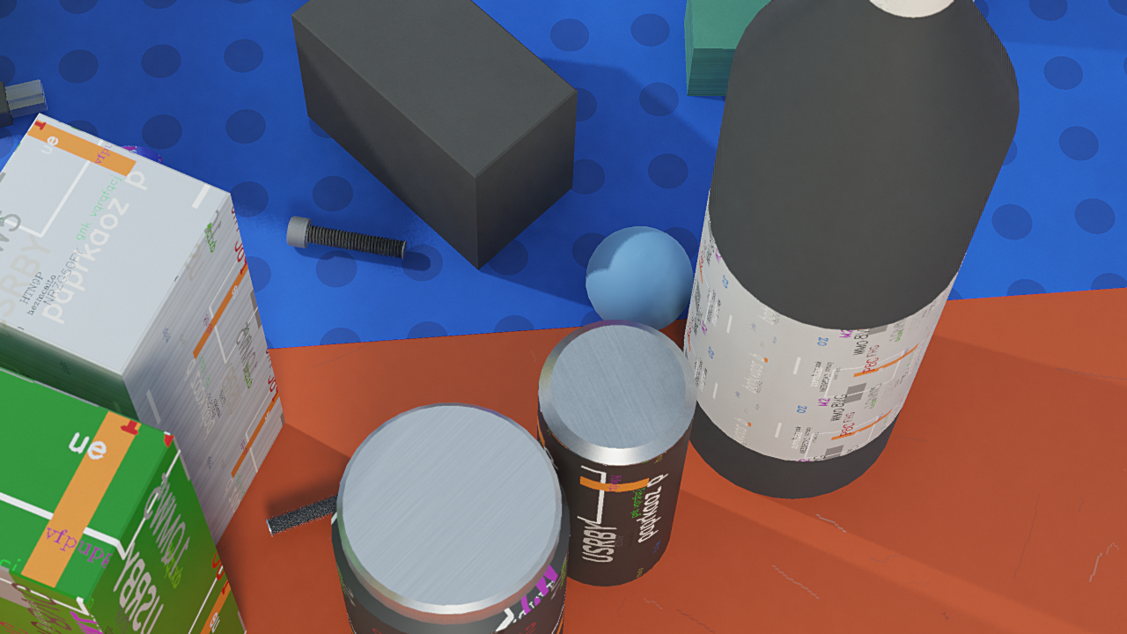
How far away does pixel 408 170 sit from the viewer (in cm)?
86.8

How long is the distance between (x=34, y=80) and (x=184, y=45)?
6.5cm

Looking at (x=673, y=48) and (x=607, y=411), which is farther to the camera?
(x=673, y=48)

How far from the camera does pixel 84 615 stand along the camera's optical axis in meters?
0.64

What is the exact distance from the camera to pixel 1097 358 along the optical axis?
877mm

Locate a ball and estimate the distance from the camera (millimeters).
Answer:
(639,277), 842 millimeters

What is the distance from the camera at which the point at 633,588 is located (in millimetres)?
831

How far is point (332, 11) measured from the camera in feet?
2.78

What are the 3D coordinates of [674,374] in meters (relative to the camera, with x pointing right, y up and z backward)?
(0.037, -0.019, -0.723)

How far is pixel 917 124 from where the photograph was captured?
619 mm

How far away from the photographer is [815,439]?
2.599ft

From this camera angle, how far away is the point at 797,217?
652 mm

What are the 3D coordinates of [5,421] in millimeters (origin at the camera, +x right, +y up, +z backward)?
(-165, -31, -643)

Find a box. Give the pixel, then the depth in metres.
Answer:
(441, 113), 0.828 metres

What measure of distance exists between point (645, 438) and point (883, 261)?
0.338 feet

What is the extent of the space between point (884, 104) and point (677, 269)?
0.24m

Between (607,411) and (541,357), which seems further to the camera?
(541,357)

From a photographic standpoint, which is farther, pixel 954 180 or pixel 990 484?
pixel 990 484

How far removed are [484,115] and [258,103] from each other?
135 millimetres
